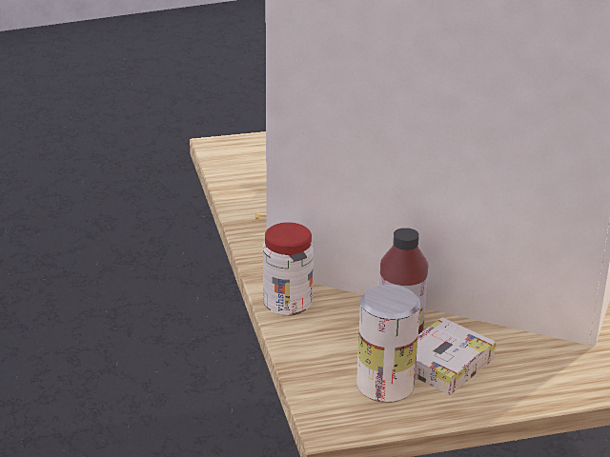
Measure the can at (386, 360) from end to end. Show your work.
Real size ≈ 13.3 cm
Endpoints: (384, 402), (391, 285)
Size in the image = √((391 - 384)² + (402 - 285)²) = 117 px
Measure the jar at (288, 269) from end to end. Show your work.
Real size ≈ 11.6 cm
Endpoints: (288, 222), (288, 315)
Size in the image = 315 - 222 = 93 px
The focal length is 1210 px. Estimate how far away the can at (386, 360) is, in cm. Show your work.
Depth = focal length · real size / size in the image = 1210 · 13.3 / 117 = 137.5 cm
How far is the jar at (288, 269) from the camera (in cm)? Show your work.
Depth = focal length · real size / size in the image = 1210 · 11.6 / 93 = 150.9 cm
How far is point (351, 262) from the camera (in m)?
1.535
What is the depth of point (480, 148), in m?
1.391
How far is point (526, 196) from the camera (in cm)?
139.9
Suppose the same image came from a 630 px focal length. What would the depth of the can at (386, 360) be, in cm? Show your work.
Depth = focal length · real size / size in the image = 630 · 13.3 / 117 = 71.6 cm
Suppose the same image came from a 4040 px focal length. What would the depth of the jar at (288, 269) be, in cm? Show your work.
Depth = focal length · real size / size in the image = 4040 · 11.6 / 93 = 503.9 cm
